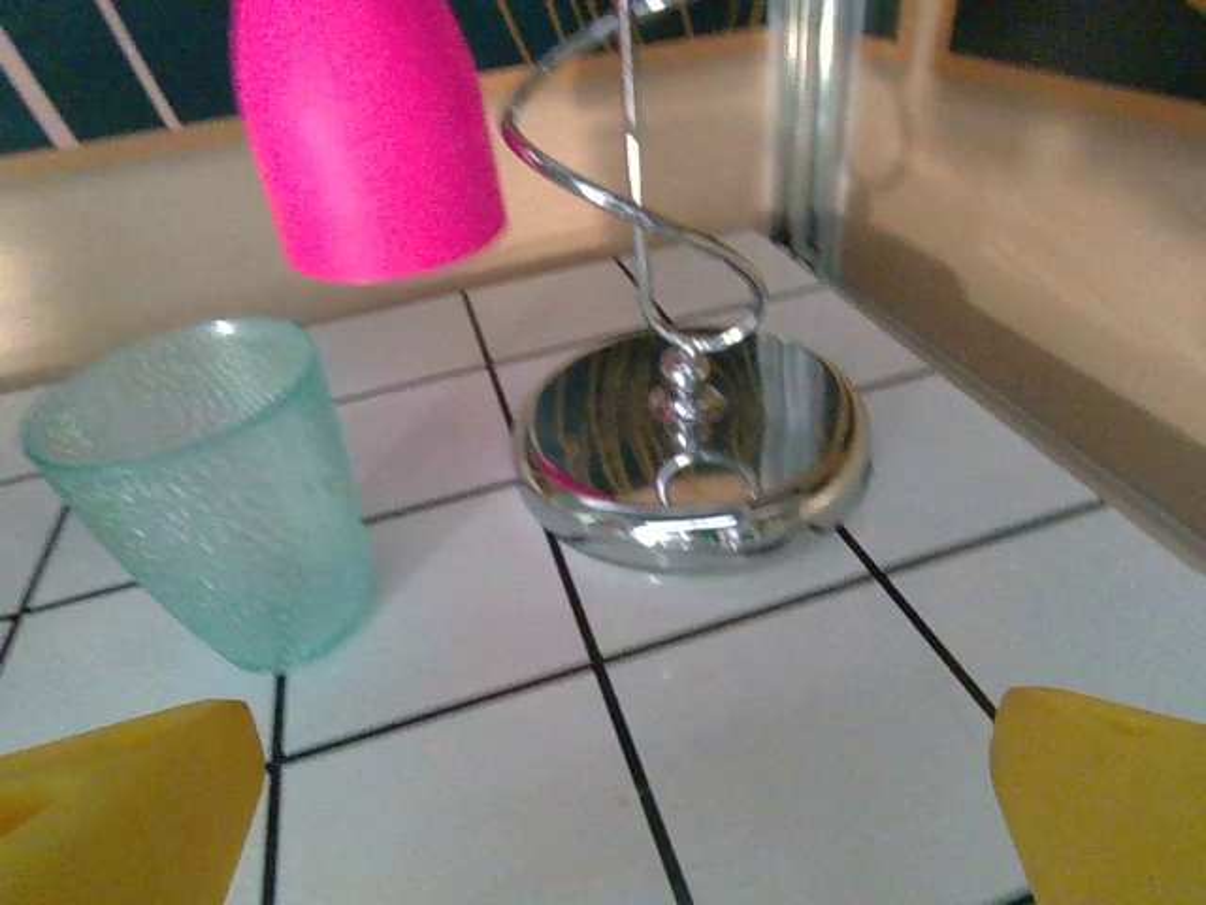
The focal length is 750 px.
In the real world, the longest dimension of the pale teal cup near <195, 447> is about 110 millimeters.
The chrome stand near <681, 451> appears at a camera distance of 300 millimeters.
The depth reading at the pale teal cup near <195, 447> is 179 millimeters.
